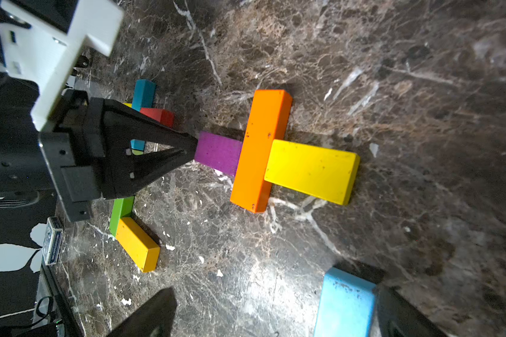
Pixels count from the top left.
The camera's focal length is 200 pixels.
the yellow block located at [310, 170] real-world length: 2.4 in.
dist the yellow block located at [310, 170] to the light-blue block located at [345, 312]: 3.1 in.
